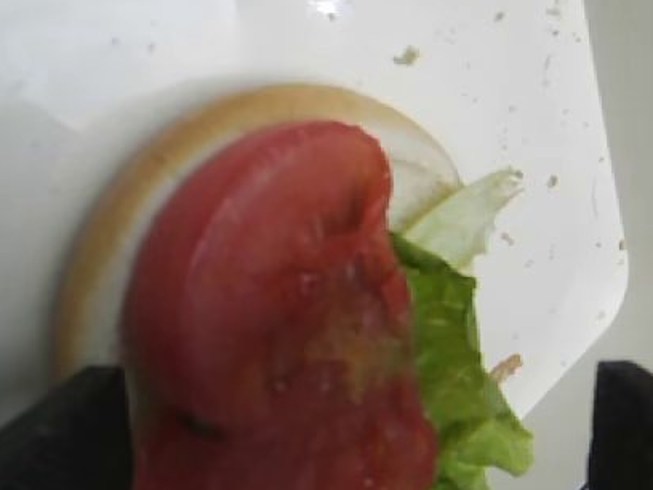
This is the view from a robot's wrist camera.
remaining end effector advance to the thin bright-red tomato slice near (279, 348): 0.015m
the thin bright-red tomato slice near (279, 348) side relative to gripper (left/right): left
